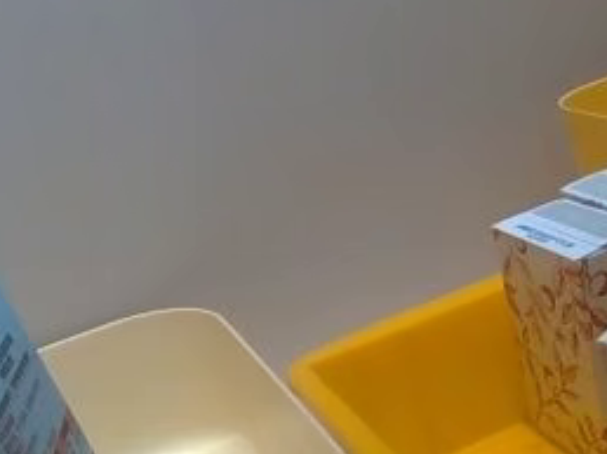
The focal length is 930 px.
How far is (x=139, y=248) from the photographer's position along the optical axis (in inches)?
18.63

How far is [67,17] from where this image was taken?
44.4 centimetres

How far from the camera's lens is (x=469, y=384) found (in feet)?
1.319

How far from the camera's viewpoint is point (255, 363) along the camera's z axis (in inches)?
14.99

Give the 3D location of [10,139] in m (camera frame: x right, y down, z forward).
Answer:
(-0.135, -0.039, 0.447)

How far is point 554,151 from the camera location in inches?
20.93

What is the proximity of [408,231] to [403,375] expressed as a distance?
0.138m

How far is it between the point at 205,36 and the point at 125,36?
0.038m

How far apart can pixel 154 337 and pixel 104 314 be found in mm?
31

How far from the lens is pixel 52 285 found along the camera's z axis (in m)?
0.464

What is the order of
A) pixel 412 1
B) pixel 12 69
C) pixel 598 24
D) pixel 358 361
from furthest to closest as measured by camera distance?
pixel 598 24 → pixel 412 1 → pixel 12 69 → pixel 358 361

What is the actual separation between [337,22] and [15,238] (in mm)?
191

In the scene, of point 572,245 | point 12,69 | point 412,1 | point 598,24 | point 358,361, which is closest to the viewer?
point 572,245

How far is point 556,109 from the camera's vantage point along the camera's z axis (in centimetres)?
52.7

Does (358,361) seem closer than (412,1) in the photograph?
Yes

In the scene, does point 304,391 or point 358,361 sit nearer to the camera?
point 304,391

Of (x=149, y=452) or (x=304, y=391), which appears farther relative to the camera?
(x=149, y=452)

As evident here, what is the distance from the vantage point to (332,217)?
500mm

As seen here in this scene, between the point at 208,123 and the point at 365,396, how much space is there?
0.165m

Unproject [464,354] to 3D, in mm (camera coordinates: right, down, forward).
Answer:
(70, 55, 398)

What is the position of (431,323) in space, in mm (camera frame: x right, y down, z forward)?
(55, 41, 392)

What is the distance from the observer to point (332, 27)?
48.0 centimetres

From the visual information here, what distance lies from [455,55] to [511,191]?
84 millimetres
